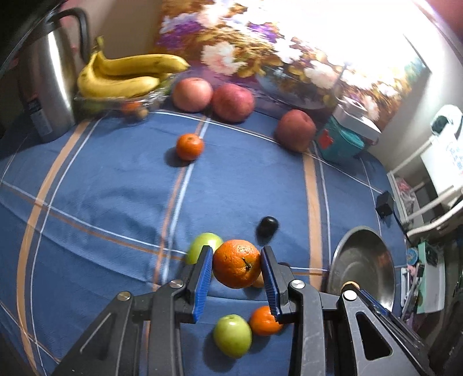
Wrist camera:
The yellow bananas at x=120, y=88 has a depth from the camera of 19.4 centimeters.
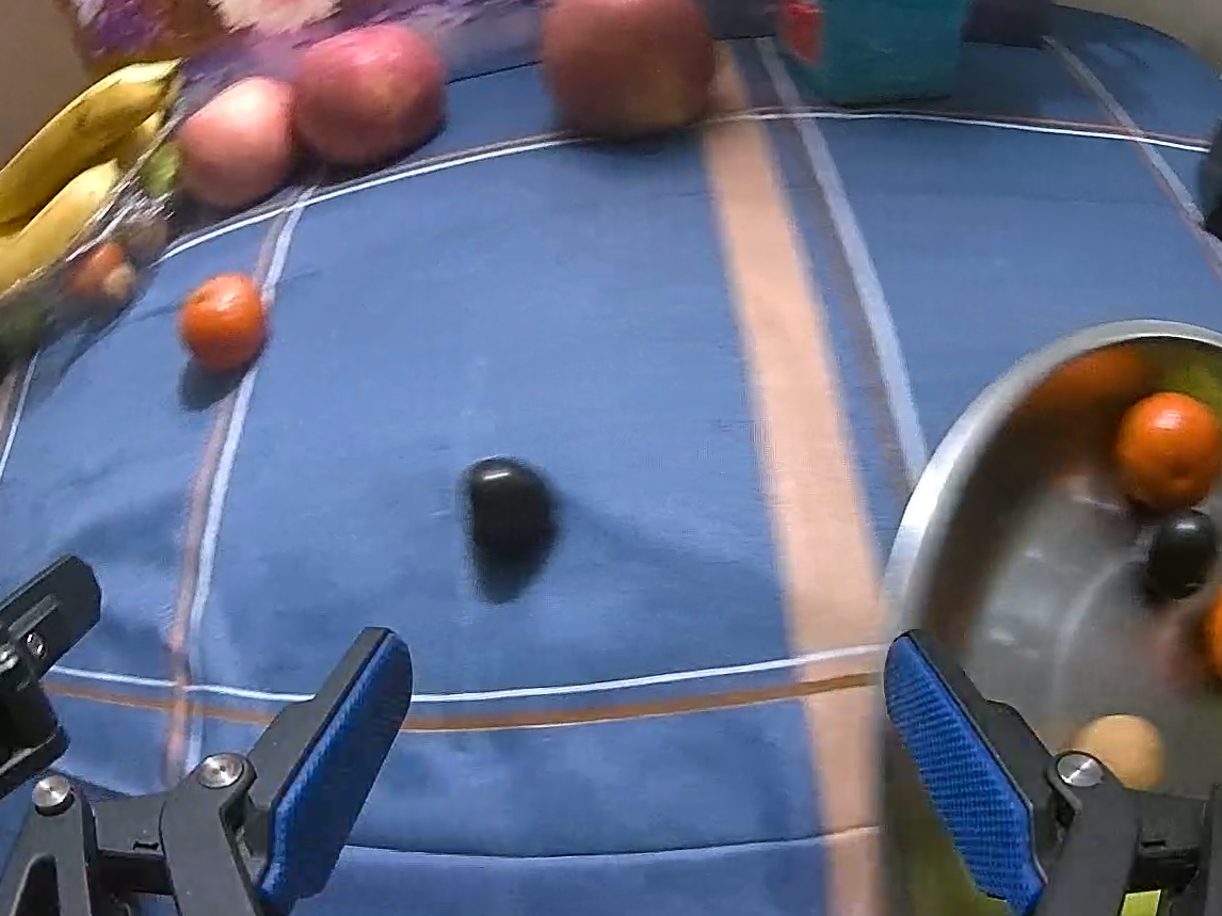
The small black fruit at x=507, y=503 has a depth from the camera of 17.0 centimeters.
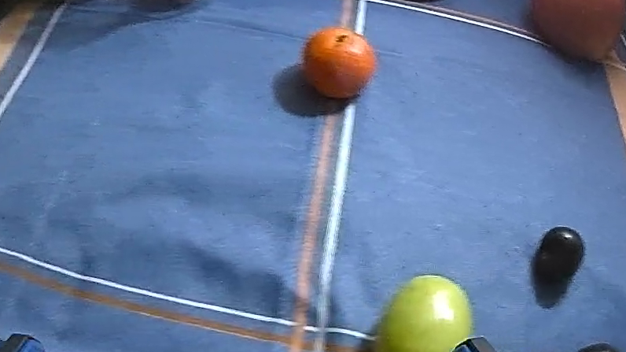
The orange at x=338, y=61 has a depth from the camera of 24.2 centimeters.
